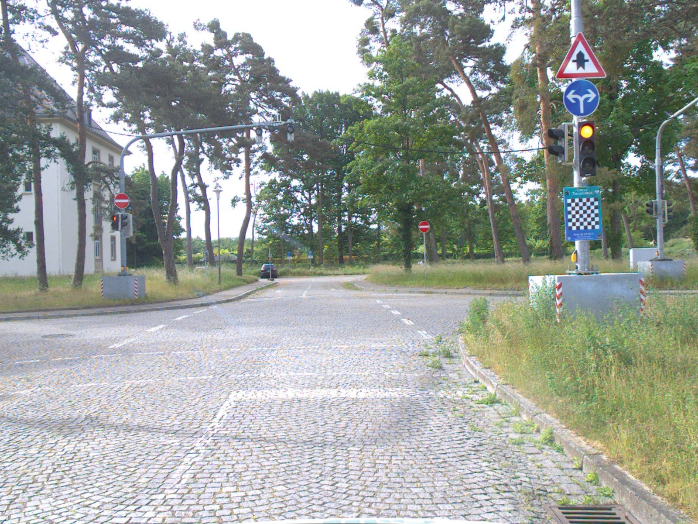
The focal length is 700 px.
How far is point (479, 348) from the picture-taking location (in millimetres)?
10211

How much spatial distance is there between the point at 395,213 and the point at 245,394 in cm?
3368

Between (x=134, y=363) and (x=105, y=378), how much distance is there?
4.78 ft

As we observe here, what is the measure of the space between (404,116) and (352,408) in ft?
119

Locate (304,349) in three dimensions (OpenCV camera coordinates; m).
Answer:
(-0.77, 1.45, 12.31)

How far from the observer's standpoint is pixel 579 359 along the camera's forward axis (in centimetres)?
763

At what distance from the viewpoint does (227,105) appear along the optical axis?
33.1 m

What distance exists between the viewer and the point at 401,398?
7.87 meters

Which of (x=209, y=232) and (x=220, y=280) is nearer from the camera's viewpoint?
(x=220, y=280)

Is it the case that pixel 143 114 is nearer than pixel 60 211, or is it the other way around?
pixel 143 114

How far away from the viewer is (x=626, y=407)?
6.13 metres

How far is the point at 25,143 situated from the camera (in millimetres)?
25645

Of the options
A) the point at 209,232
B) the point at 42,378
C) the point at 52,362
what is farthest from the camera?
the point at 209,232

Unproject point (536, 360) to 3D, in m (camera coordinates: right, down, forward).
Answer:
(2.26, 1.14, 8.53)

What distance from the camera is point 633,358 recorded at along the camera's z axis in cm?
747

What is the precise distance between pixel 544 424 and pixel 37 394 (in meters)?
6.53

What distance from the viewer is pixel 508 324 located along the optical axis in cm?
1008

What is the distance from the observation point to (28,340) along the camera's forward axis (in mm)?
15539

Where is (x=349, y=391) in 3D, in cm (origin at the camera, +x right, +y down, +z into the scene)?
(0, 145, 832)

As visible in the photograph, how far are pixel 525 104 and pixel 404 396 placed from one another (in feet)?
93.7

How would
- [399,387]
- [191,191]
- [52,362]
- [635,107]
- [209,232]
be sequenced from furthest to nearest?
[209,232]
[191,191]
[635,107]
[52,362]
[399,387]

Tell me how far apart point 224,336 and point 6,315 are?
12262 millimetres

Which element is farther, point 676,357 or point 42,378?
point 42,378
